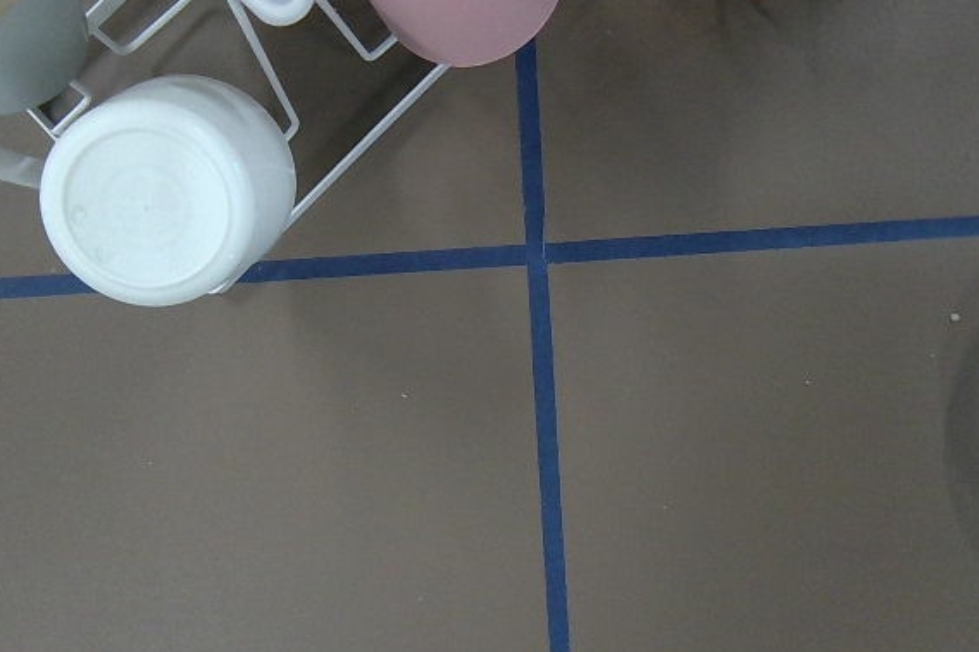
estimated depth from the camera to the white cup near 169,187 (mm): 216
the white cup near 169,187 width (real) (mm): 58
